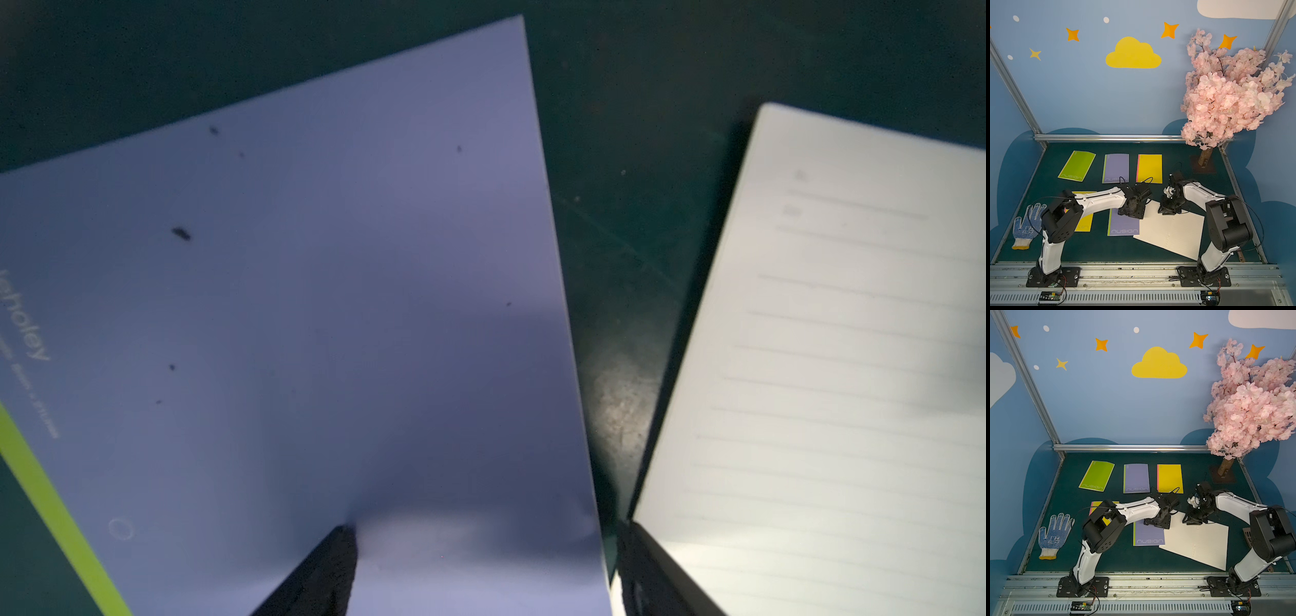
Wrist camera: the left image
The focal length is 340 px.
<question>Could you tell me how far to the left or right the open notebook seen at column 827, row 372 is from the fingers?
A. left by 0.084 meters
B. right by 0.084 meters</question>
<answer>B</answer>
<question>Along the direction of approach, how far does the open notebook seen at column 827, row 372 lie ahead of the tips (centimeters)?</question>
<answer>0.8 centimeters</answer>
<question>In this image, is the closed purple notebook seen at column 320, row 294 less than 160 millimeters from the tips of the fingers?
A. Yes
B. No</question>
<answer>A</answer>
